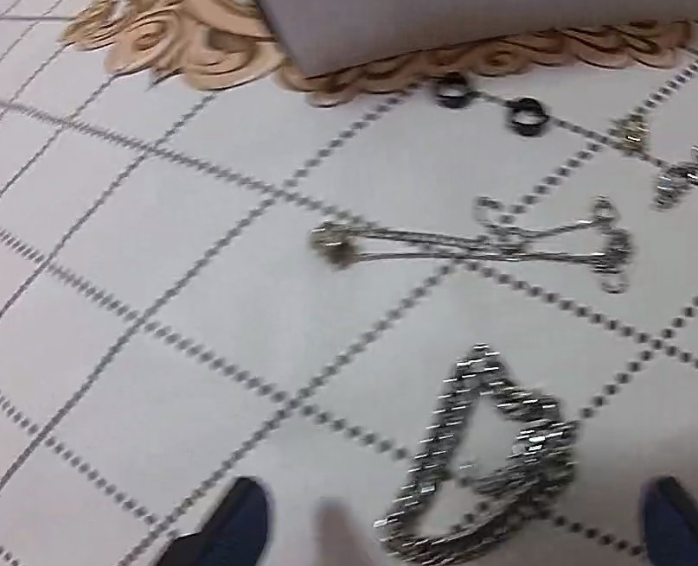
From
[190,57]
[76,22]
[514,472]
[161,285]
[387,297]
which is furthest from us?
[76,22]

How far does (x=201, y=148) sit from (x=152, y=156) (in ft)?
0.072

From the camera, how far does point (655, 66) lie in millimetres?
155

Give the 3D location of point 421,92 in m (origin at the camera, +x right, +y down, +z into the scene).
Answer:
(0.022, -0.065, 0.171)

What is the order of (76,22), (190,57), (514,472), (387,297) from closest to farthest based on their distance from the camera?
(514,472) → (387,297) → (190,57) → (76,22)

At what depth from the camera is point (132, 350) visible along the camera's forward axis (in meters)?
0.170

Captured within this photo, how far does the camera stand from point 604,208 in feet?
0.477

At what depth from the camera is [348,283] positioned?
0.158 meters

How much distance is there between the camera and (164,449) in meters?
0.158

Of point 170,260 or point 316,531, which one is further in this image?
point 170,260

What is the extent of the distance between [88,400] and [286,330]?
0.263 feet

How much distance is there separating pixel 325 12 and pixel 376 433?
12.8cm

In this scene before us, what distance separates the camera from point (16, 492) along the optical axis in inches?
6.65

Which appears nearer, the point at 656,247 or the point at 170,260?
the point at 656,247

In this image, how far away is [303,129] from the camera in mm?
178

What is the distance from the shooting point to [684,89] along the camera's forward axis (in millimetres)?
150

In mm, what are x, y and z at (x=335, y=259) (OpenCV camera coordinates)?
(-4, -7, 161)

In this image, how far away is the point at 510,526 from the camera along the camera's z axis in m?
0.127

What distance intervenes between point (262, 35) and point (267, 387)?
5.41 inches

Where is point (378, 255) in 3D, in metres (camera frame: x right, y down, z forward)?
(0.009, -0.008, 0.158)

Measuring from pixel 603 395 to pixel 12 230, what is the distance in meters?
0.241

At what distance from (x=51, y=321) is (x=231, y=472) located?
3.83 inches

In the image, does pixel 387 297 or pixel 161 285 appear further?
pixel 161 285
